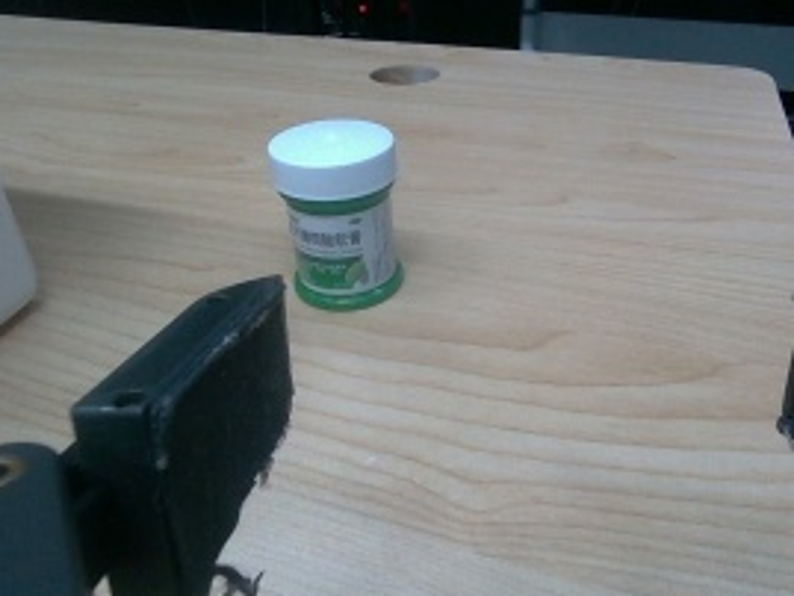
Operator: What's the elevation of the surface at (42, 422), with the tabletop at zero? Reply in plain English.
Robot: Its height is 0 inches.
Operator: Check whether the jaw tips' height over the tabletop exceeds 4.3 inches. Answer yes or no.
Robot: no
